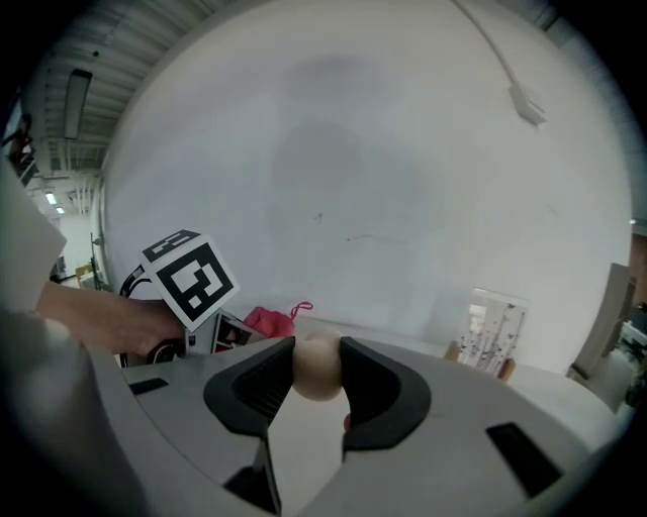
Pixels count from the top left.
Please tell me the depth of the small round beige ball near (317,365) as seen from the camera. I need it in millimeters. Digits only.
Answer:
85
What distance separates the spot at pixel (301,381) from the small round beige ball near (317,365) (millimeters)? Digits only.
Answer:
19
What is the direct line distance between the spot at pixel (324,175) and the spot at pixel (274,140) (millimeters)? Digits only.
Answer:
134
